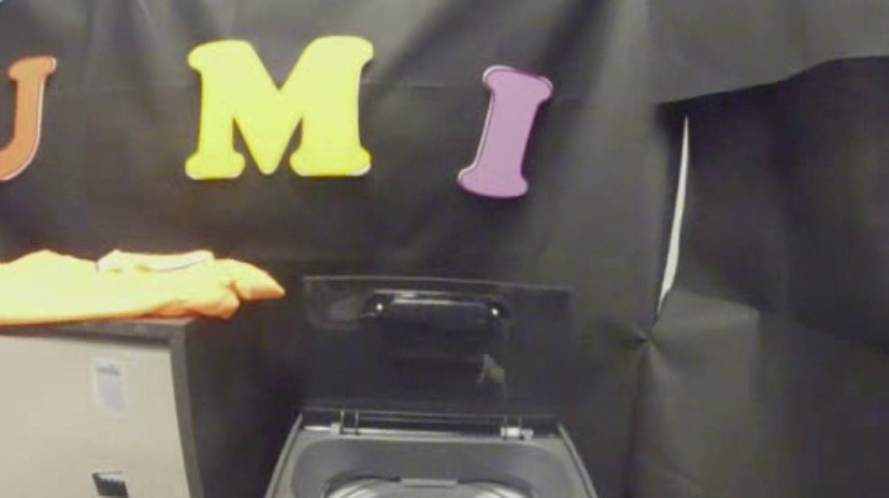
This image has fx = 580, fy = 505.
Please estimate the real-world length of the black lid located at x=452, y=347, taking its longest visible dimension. The real-world length of the black lid located at x=452, y=347 comes to approximately 372 millimetres.
